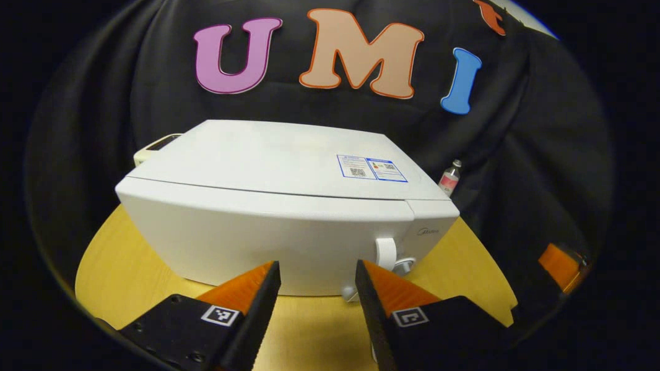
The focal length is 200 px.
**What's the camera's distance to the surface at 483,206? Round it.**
78 cm

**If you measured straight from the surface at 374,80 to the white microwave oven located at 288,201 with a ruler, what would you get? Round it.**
53 cm

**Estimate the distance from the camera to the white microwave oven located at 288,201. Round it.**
18 cm

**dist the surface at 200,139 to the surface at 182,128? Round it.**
51 cm

